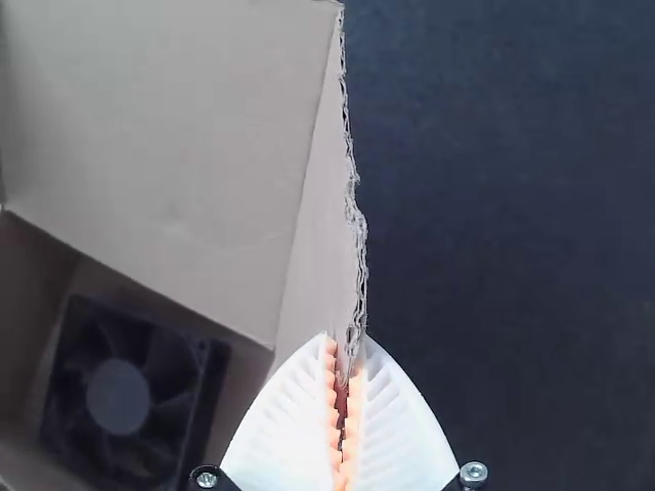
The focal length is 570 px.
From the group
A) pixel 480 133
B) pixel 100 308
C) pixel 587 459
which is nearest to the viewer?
pixel 587 459

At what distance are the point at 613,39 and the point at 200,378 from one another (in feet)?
1.15

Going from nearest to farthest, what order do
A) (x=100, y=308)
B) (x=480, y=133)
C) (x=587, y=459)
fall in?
(x=587, y=459)
(x=100, y=308)
(x=480, y=133)

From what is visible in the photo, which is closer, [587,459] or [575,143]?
[587,459]

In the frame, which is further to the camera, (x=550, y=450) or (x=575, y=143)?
(x=575, y=143)

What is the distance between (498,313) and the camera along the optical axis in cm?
28.8

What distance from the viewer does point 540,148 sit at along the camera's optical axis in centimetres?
31.1

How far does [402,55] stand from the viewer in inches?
13.32

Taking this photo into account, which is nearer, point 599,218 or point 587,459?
point 587,459

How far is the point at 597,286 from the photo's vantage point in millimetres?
285

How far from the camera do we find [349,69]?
340 millimetres

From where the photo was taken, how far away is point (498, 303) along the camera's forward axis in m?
0.29

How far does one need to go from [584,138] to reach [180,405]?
279 millimetres

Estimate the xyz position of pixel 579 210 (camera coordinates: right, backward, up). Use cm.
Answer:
(14.1, -29.8, 2.8)

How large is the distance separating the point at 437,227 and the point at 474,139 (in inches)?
2.37

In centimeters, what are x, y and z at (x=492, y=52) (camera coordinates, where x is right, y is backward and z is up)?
(10.2, -33.3, 13.4)

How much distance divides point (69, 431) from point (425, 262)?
22.3 centimetres

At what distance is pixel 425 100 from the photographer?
0.33 metres

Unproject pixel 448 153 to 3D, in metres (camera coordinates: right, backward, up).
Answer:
(0.065, -0.316, 0.060)

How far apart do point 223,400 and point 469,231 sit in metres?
0.16

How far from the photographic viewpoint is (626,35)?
328mm

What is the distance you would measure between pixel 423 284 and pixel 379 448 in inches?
7.63

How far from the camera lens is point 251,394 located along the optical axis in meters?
0.29
